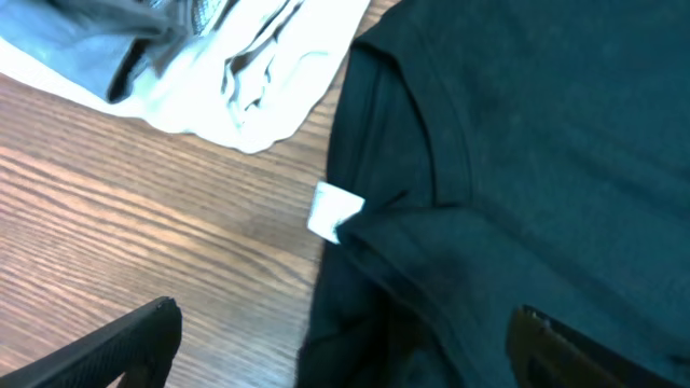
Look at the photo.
[request] Point the gripper at the cream garment at column 245, row 108: going by the camera picture, up or down?
[reply] Up
[request] the move, not forward, that aims the claw at the black cloth at column 509, row 151?
[reply] Right by 9.2 cm, then up by 0.8 cm
[request] Determine if the end effector, advanced 5 cm along its pointing direction, would still be short of the small white label. Write 1 for yes and 0 for no.
[reply] 1
[request] Robot, how far are your fingertips from the grey garment at column 90, row 37?
[reply] Approx. 13.4 cm
